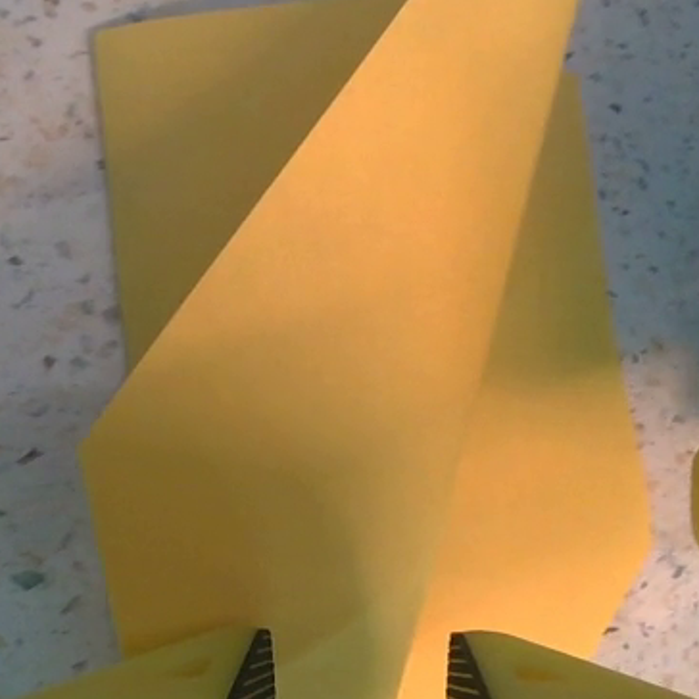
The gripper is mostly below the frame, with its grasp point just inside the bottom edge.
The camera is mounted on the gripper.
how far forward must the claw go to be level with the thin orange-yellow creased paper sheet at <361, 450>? 2.3 cm.
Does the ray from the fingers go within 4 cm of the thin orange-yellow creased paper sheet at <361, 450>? Yep.
